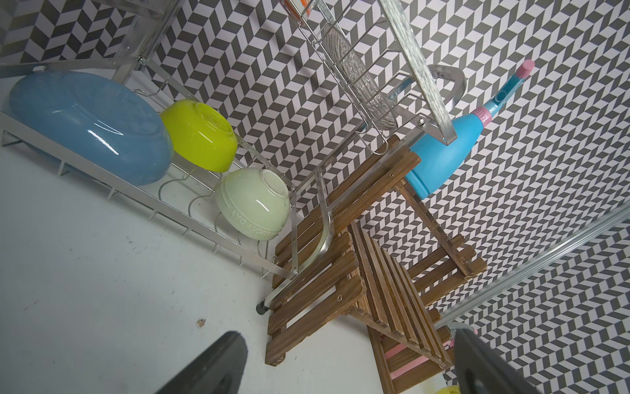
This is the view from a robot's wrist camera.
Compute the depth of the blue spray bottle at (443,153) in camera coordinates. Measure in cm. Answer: The camera is 31.4 cm from the blue spray bottle at (443,153).
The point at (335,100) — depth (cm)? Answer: 52.8 cm or so.
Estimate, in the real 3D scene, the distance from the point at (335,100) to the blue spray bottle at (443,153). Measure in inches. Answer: My estimate is 12.2 in.
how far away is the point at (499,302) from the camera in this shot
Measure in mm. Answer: 804 mm, roughly.
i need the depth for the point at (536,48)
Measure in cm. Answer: It's roughly 49.5 cm from the lens.
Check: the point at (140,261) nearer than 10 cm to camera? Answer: No.
